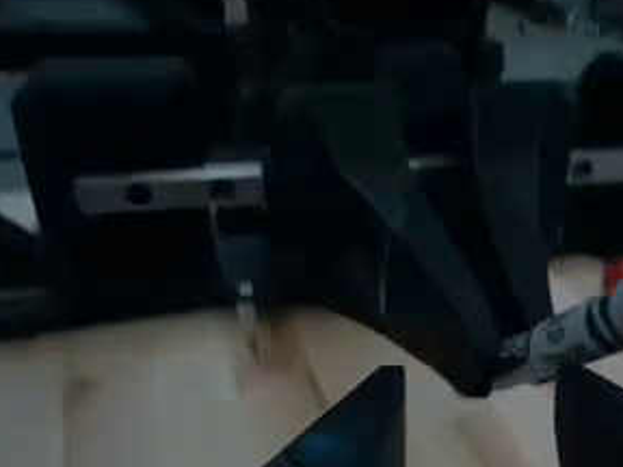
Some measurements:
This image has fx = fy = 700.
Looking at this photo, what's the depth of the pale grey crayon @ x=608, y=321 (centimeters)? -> I'd say 8.9 centimeters.
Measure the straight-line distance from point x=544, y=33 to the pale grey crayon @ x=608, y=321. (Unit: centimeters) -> Just about 430.1 centimeters.
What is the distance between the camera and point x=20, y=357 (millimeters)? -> It's about 431 millimeters away.
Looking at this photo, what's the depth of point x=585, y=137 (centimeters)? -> 20.5 centimeters, roughly.
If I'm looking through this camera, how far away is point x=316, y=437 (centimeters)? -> Around 7.8 centimeters.
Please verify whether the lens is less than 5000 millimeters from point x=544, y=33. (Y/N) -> Y
